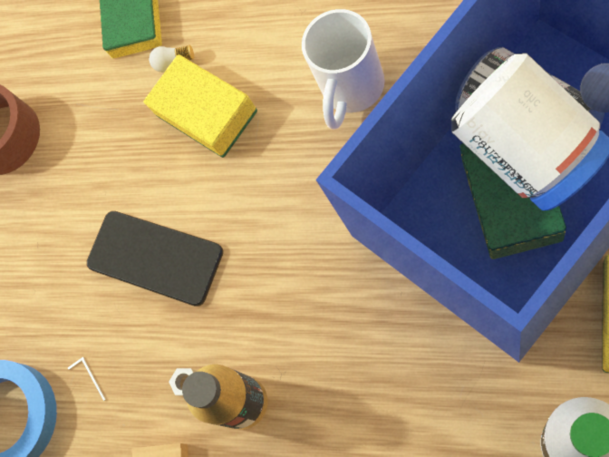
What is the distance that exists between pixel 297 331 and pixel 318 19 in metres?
0.303

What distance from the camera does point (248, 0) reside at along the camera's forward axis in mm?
957

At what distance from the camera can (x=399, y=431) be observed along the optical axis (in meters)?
0.790

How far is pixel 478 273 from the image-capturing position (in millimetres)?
811

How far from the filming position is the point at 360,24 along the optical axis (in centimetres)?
82.8

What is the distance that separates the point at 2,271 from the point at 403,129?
47.3 centimetres

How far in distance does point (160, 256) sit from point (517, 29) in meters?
0.422

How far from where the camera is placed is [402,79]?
0.701 metres

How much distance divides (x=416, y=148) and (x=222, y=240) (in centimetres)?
22.2

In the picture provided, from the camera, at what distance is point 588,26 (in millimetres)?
814

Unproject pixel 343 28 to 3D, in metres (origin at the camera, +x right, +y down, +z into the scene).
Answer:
(0.039, -0.199, 0.851)

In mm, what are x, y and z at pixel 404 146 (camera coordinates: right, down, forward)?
(92, -75, 784)

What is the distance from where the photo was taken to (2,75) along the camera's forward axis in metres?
1.006

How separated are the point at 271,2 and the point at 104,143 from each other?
0.243m

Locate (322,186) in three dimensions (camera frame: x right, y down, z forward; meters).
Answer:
(0.014, -0.034, 0.699)

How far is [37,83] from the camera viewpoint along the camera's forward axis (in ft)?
3.252

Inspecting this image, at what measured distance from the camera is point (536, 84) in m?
0.640
